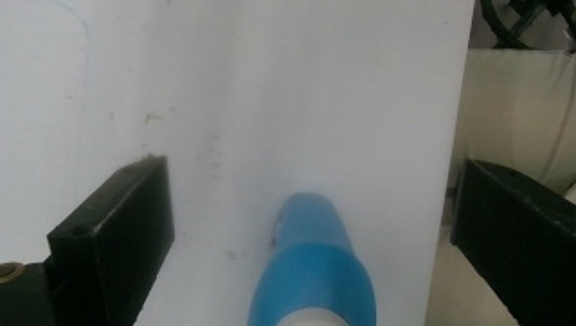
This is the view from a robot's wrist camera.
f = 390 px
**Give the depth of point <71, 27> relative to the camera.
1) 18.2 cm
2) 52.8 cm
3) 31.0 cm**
3)

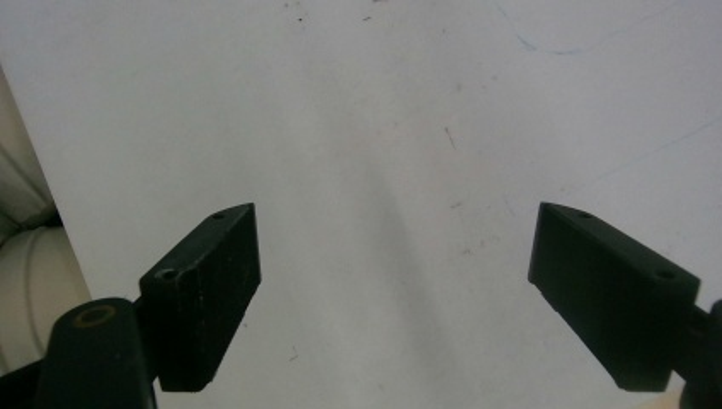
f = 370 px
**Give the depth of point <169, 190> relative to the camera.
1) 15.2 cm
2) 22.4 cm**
2)

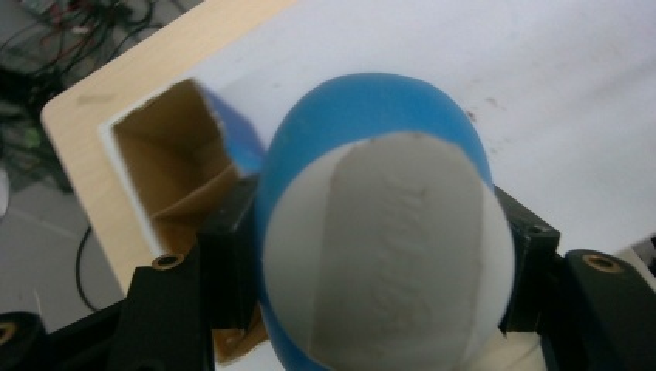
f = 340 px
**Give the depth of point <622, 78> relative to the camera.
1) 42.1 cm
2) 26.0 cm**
1)

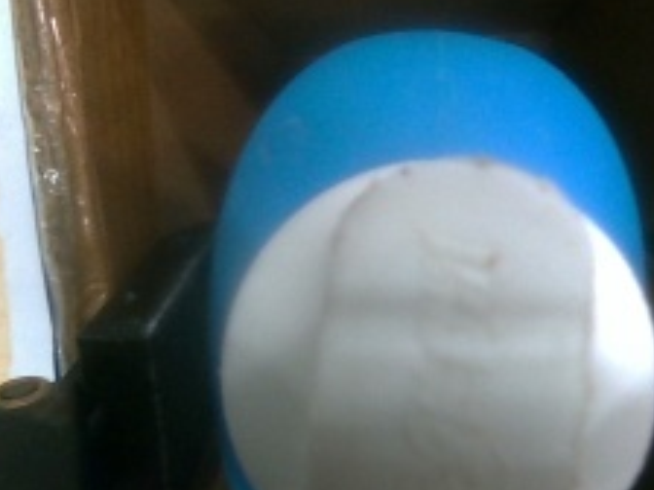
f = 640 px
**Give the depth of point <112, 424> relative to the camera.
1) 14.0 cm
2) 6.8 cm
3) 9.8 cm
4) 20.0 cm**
2)

